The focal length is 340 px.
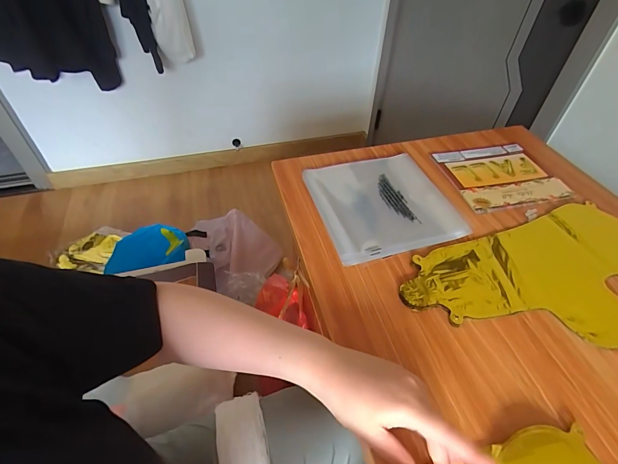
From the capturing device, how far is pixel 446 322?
415 millimetres

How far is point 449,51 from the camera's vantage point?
4.609 ft

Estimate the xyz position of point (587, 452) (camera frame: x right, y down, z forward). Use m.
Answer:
(0.259, 0.205, 0.316)

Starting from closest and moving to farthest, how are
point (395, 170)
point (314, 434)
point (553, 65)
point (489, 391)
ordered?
1. point (489, 391)
2. point (314, 434)
3. point (395, 170)
4. point (553, 65)

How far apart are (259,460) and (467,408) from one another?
0.276m

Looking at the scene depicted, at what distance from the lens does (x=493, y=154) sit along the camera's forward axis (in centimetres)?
65.5

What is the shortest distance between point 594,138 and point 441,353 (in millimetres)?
811

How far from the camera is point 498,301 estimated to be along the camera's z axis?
0.432 metres

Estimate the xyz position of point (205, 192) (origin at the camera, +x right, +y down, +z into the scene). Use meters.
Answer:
(-0.557, -0.212, 1.826)

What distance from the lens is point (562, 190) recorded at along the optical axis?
57.8 centimetres

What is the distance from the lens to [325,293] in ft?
1.432

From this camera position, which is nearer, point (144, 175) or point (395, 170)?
point (395, 170)

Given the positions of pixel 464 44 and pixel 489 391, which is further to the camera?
pixel 464 44

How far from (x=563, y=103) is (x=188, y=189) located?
161.4cm

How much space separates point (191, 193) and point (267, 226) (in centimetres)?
47.7

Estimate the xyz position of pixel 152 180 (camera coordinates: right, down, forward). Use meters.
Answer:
(-0.835, -0.276, 1.818)

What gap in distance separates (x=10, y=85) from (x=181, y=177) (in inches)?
29.37

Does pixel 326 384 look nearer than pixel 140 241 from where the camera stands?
Yes

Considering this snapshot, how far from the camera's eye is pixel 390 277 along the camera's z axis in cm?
45.3

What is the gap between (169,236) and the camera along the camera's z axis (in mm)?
1137

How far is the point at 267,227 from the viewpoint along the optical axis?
1.729m

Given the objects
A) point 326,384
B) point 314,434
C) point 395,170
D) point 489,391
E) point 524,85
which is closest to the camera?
point 326,384

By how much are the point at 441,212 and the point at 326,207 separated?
0.584 ft
